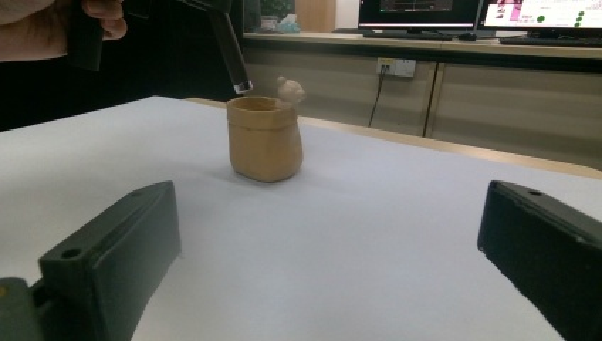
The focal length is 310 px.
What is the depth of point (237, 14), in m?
1.312
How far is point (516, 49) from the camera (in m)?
1.089
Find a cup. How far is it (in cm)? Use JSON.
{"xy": [264, 137], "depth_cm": 31.4}
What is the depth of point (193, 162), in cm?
38.1
